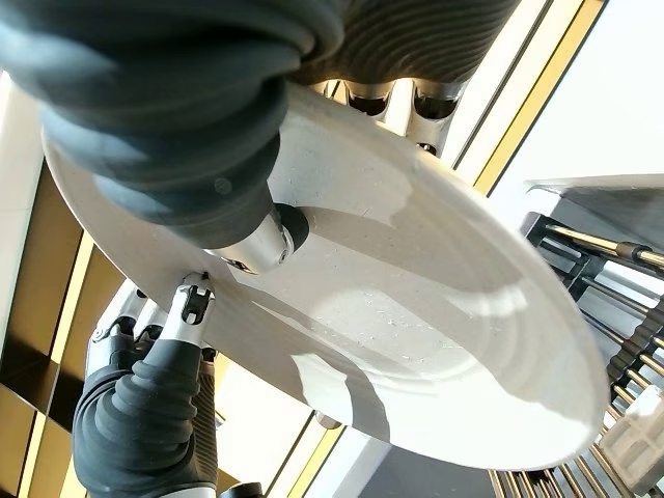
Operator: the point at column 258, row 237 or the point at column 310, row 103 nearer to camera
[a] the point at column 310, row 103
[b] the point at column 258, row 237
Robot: a
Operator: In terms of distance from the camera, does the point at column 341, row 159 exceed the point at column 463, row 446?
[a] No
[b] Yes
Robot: a
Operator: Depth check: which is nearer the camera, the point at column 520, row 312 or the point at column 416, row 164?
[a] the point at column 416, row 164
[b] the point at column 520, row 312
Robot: a
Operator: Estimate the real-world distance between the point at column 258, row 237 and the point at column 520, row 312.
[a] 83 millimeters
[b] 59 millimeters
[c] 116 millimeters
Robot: a
